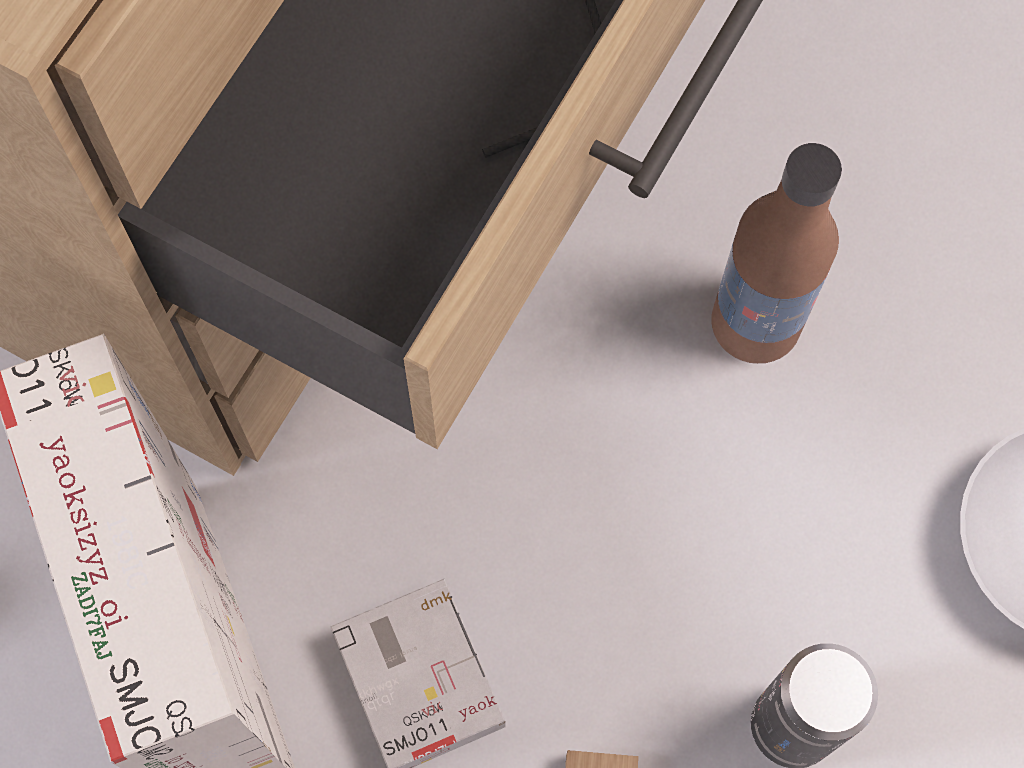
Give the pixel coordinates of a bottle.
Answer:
[779,260]

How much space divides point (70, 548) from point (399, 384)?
17.7cm

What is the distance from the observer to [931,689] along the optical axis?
1.102 meters

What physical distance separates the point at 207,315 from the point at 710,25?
51.9cm

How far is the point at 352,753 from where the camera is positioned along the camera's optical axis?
42.85 inches

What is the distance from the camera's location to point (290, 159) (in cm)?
92.0

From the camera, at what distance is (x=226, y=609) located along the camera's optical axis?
3.302 ft

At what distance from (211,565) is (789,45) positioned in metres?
0.550

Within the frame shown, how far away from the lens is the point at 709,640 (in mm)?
1112

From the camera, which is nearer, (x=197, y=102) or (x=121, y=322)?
(x=197, y=102)

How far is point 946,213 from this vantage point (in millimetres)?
1207

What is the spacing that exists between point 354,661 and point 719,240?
0.374 metres

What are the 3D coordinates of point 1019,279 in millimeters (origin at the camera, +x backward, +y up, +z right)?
(-1191, 70, 339)

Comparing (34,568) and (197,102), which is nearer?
(197,102)

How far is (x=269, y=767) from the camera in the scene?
0.987 m

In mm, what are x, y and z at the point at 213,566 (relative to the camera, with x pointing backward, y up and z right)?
(-1030, -105, -172)

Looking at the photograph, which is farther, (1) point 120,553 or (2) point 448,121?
(2) point 448,121

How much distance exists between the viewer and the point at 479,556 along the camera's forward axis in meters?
1.128
